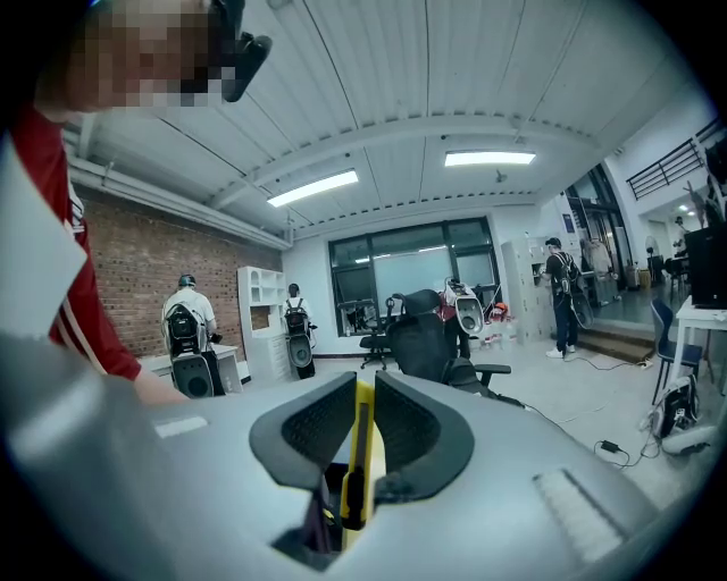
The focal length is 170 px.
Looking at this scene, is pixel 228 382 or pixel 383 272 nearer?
pixel 228 382

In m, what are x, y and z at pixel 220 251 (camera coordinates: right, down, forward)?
(-2.314, -0.582, 2.220)

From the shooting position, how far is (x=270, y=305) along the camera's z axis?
3047mm

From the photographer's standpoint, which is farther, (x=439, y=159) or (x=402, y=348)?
(x=439, y=159)

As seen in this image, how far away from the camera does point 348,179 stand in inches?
68.27

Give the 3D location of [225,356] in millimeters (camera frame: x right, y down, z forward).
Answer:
(-1640, 809, 1586)

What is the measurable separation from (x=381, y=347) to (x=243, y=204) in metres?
3.24

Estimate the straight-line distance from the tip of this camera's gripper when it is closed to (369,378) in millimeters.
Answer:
2505

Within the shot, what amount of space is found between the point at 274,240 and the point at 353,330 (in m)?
2.46

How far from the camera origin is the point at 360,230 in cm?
353.5

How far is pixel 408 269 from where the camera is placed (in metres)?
3.47

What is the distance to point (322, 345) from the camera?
350.3 cm

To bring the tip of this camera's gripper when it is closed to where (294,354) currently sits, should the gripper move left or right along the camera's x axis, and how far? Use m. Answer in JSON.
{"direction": "left", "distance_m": 1.006}

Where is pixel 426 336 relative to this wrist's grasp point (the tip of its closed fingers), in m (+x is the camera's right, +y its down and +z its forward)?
(0.363, 0.235, 0.851)

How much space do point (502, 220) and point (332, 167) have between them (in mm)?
3238

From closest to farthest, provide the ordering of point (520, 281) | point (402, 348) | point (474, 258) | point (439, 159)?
point (402, 348), point (439, 159), point (520, 281), point (474, 258)

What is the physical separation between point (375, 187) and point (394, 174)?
40.2 centimetres

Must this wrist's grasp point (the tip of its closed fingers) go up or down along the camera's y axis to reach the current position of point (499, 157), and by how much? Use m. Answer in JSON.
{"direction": "up", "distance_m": 1.492}

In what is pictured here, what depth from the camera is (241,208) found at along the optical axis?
2.31m

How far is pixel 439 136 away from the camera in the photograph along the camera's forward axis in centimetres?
148.6

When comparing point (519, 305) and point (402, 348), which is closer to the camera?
point (402, 348)

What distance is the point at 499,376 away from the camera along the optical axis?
1657mm

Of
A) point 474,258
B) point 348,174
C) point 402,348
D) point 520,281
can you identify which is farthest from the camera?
point 474,258

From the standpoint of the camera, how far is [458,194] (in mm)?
2754

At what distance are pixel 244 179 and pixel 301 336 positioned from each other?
2218mm

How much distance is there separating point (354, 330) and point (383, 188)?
2.81 m

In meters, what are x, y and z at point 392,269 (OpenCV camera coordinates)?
(0.553, -0.383, 3.537)
